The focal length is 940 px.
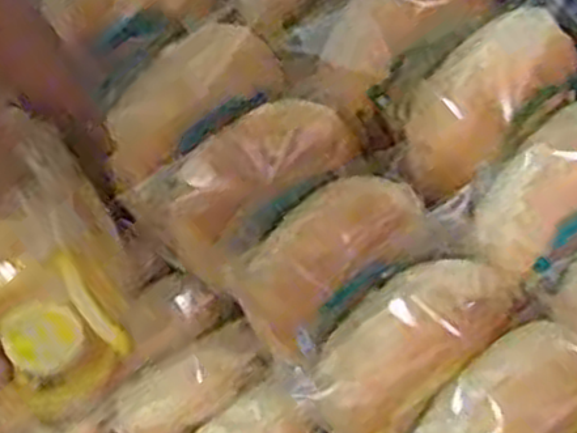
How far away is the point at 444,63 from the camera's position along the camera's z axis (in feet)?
1.365

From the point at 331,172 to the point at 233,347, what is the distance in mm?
116

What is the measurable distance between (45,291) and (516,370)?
0.629ft

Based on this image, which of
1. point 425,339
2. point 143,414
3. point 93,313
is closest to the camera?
point 93,313

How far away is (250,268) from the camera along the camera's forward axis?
1.369 ft

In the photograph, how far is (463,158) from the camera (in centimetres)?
42.3

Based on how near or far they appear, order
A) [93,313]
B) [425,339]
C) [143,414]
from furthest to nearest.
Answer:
1. [143,414]
2. [425,339]
3. [93,313]

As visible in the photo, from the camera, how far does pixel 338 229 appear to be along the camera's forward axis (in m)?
0.416

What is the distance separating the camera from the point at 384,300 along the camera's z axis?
1.323ft

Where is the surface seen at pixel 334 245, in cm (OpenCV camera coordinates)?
(1.9, 1.2, 41.3)

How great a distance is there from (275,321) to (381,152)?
0.292 ft

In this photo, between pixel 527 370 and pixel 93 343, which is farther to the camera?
pixel 527 370

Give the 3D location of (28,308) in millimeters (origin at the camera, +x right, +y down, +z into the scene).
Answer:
(-95, 34, 338)

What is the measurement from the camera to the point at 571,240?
1.393 feet

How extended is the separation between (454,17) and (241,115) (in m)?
0.102

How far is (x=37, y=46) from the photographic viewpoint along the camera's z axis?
1.345 ft

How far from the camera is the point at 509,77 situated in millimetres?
423

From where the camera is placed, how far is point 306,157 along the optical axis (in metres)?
0.418

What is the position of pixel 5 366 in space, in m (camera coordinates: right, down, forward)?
(-0.105, 0.057, 0.345)

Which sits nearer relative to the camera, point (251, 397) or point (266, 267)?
point (266, 267)

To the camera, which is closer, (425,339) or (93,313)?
(93,313)

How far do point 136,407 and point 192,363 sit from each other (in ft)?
0.118

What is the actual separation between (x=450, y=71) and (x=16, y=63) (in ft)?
0.627
